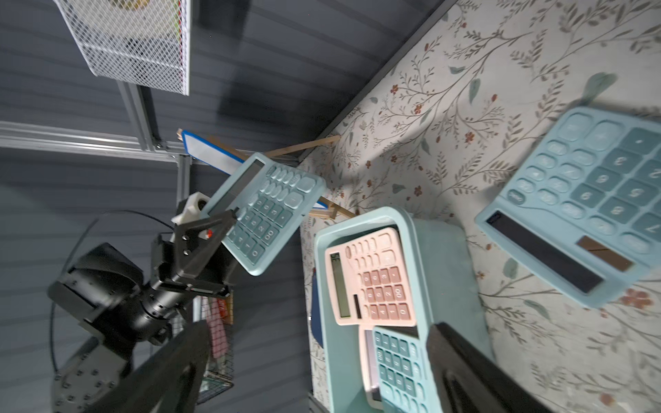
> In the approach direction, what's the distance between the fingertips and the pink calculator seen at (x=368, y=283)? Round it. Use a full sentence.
The approach-axis offset between the TCP and the pink calculator seen at (x=368, y=283) is 8 inches.
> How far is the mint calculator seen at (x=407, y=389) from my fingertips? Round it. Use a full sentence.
The separation between the fingertips and the mint calculator seen at (x=407, y=389) measures 12 inches.
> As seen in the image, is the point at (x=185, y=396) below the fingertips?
Yes.
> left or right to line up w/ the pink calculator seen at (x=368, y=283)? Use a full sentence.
To grasp the pink calculator seen at (x=368, y=283), the jaws have to slide right.
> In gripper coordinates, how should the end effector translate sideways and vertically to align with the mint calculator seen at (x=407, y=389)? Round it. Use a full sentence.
The in-plane displacement from the gripper axis to the mint calculator seen at (x=407, y=389) amounts to 4 inches to the right and 10 inches down.
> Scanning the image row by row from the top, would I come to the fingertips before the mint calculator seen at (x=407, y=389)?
Yes.
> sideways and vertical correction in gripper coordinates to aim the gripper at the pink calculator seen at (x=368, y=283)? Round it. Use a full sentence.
The in-plane displacement from the gripper axis to the pink calculator seen at (x=368, y=283) amounts to 3 inches to the right and 7 inches down.
